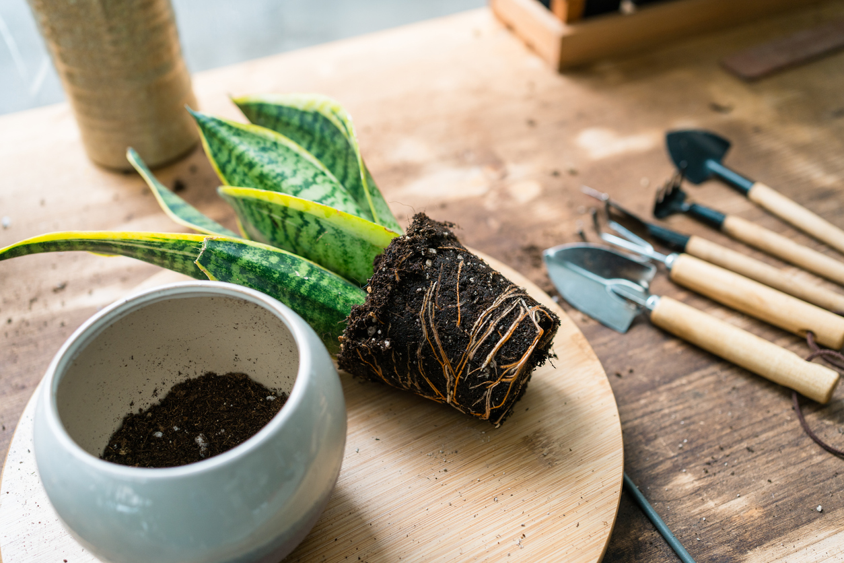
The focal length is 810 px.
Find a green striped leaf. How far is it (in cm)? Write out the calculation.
Location: (311, 230)
Edge pixels: (218, 190), (378, 254)
Apparent size = √((378 − 218)² + (254 − 190)²) = 172 px
Physical size ≈ 8.0 cm
Depth = focal length × physical size / apparent size = 810 × 8.0 / 172 = 37.7 cm
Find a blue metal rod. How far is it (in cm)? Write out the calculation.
Location: (730, 176)
Edge pixels: (707, 161), (750, 188)
Apparent size = √((750 − 707)² + (188 − 161)²) = 51 px
Physical size ≈ 3.3 cm
Depth = focal length × physical size / apparent size = 810 × 3.3 / 51 = 52.4 cm
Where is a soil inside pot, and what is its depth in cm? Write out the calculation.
Location: (193, 421)
Edge pixels: (100, 456), (283, 392)
Apparent size = √((283 − 100)² + (456 − 392)²) = 194 px
Physical size ≈ 8.1 cm
Depth = focal length × physical size / apparent size = 810 × 8.1 / 194 = 33.8 cm
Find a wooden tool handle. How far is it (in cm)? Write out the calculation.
Location: (745, 349)
Edge pixels: (654, 309), (833, 390)
Apparent size = √((833 − 654)² + (390 − 309)²) = 196 px
Physical size ≈ 9.8 cm
Depth = focal length × physical size / apparent size = 810 × 9.8 / 196 = 40.5 cm
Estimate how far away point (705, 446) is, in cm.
38.3
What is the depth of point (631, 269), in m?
0.445
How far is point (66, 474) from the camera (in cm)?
27.0
